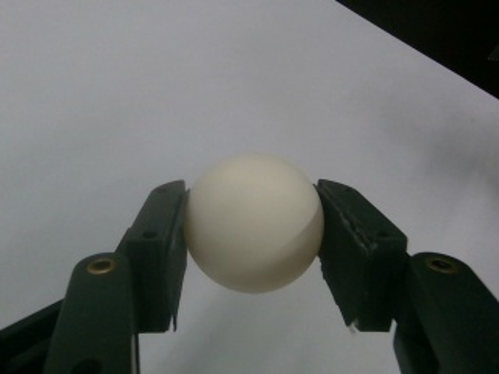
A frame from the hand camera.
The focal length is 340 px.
The white ball measures 3 centimeters across.
